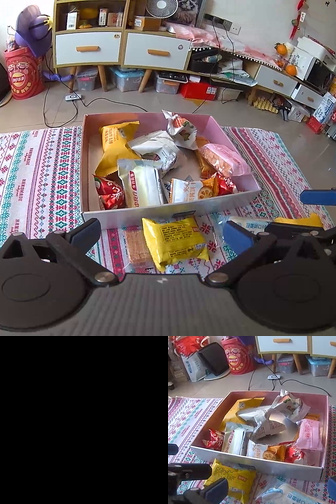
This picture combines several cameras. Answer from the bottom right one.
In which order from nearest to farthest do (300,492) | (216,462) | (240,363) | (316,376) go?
(300,492) < (216,462) < (316,376) < (240,363)

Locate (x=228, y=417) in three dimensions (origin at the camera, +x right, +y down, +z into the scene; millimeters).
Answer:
(-54, -7, 355)

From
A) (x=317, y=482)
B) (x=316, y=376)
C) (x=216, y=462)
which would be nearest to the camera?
(x=317, y=482)

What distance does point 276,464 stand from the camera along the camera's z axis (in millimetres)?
234

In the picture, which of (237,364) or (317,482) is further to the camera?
(237,364)

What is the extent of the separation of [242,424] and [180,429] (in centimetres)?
22.2

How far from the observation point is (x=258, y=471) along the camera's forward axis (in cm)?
26.7

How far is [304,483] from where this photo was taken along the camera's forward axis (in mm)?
237

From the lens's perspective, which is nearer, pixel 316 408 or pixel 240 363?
pixel 316 408

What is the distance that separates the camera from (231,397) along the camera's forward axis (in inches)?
17.01

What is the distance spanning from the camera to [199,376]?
1.57m

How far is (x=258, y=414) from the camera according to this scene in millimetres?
313

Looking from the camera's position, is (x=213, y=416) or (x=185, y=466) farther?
(x=213, y=416)

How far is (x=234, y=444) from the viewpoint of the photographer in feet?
1.02

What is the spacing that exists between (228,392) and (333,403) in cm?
77.3

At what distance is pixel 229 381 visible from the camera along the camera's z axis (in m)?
1.37

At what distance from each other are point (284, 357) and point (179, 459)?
111.0cm

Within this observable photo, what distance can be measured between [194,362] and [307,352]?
104.8cm

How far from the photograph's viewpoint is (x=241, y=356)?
131.6 cm

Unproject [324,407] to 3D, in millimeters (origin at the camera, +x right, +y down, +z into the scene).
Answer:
(166, -34, 346)

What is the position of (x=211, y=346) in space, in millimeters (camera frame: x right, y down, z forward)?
(-417, -732, 1443)

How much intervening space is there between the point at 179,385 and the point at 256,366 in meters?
0.91

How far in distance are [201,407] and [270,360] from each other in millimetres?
903
